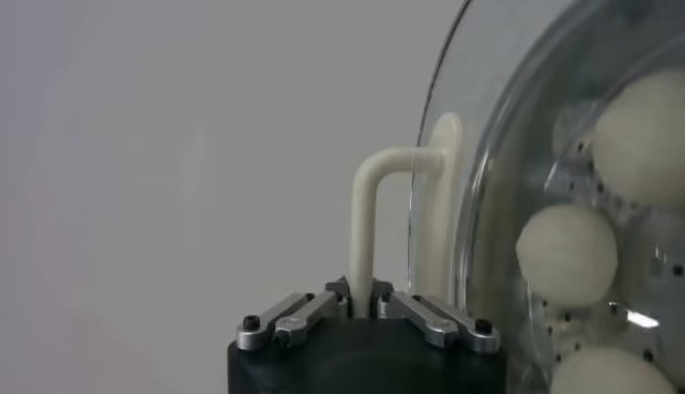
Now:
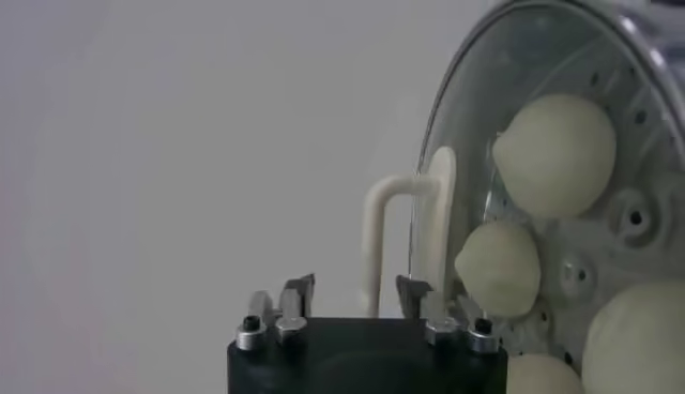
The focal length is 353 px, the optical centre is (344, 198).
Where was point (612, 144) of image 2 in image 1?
out of view
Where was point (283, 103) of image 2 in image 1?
[322, 59]
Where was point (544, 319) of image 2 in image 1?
[614, 311]
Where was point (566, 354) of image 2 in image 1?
[646, 350]
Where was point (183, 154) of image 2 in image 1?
[211, 103]
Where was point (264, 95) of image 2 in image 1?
[303, 48]
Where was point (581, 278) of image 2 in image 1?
[676, 273]
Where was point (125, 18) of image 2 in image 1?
out of view
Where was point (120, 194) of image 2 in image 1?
[142, 139]
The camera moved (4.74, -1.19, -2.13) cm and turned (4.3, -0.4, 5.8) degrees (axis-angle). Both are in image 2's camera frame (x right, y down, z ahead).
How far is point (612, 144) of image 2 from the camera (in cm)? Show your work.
In image 1: out of view, so can't triangulate
Depth by eye ≈ 19.7 cm
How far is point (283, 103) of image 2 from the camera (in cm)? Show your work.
In image 1: (322, 59)
Lens distortion: small
With the camera's turn undone = (322, 59) rotated by (-4.3, 0.4, -5.8) degrees = (313, 91)
Shift in x = 313 - 283 = 30 px
Pixels from centre = 313 - 344 = -31 px
Depth = (focal length * move right - pixels from centre * move ahead) / shift = (353 * 4.74 - (-31) * (-2.13)) / 30 = (1673.22 - 66.03) / 30 = 1607.19 / 30 = 53.6 cm
